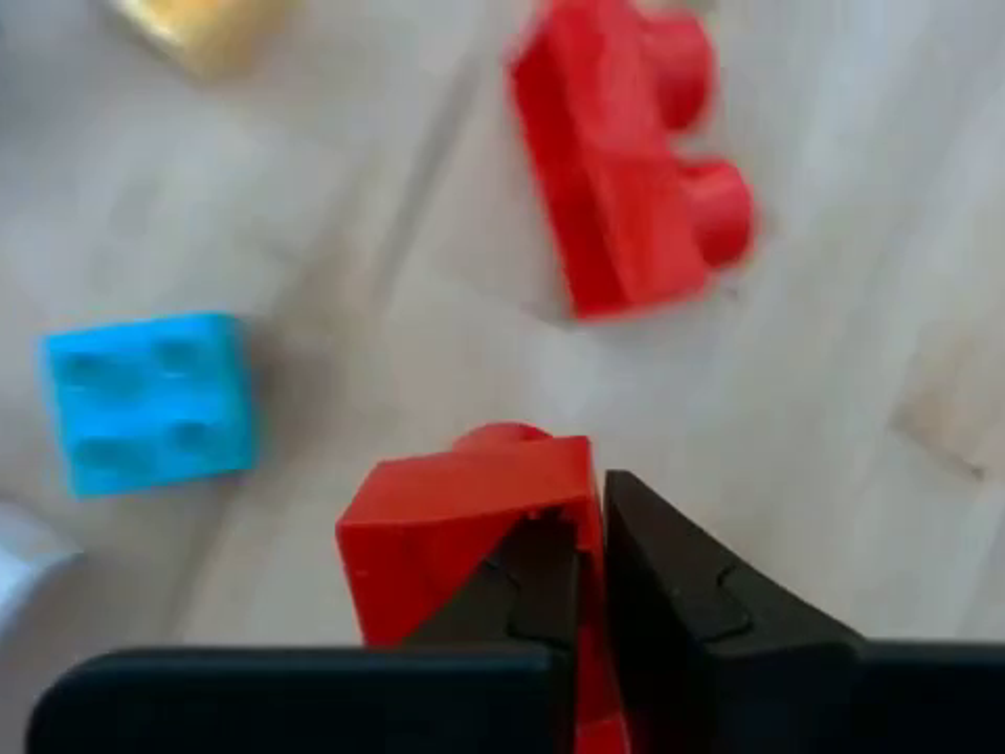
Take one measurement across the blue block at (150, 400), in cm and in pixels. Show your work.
Physical span ≈ 3.1 cm
Opposite edges: (139, 324), (163, 484)
Span in the image = sqrt((163 - 139)^2 + (484 - 324)^2) = 162 px
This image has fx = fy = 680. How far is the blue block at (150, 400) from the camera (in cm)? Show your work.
Depth = focal length * physical span / span in the image = 680 * 3.1 / 162 = 13.0 cm
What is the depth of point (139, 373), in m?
0.128
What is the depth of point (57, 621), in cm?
14.6
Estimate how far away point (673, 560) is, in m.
0.075
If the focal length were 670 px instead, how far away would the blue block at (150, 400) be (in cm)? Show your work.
Depth = focal length * physical span / span in the image = 670 * 3.1 / 162 = 12.8 cm
